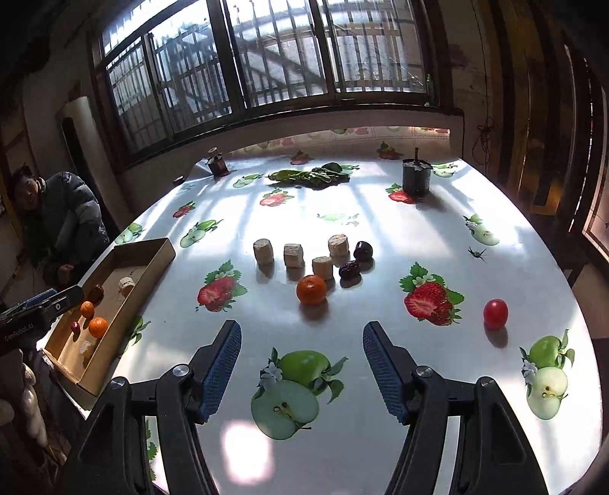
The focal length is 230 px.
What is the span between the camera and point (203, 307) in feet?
0.923

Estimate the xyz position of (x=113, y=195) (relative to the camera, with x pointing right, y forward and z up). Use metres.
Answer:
(-1.627, 1.479, 0.585)

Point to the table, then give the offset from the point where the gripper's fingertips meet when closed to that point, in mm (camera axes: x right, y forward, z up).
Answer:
[381,213], offset (134, 242, 119)

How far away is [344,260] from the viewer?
0.301 metres

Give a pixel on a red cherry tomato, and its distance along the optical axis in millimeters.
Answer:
(496,313), 167 millimeters

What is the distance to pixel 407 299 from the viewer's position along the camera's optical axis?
0.236 metres

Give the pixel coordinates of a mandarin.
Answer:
[311,289]

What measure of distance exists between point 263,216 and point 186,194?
15.41 inches

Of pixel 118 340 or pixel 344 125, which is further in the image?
pixel 344 125

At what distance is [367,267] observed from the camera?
284 millimetres

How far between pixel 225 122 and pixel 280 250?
1462mm

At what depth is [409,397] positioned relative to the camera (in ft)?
0.211

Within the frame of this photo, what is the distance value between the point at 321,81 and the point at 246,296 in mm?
1404

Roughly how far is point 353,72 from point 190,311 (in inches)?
56.62

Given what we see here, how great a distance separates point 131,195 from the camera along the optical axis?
1.705 meters

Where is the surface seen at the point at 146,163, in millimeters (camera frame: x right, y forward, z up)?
(-1263, 1482, 818)

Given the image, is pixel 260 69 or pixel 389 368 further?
pixel 260 69

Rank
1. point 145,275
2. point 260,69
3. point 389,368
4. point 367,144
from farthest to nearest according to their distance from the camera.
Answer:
point 260,69, point 367,144, point 145,275, point 389,368

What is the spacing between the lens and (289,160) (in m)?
0.685

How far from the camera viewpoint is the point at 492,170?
0.997 m

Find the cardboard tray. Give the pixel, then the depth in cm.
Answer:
(150, 276), 32.4 cm

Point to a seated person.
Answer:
(57, 221)
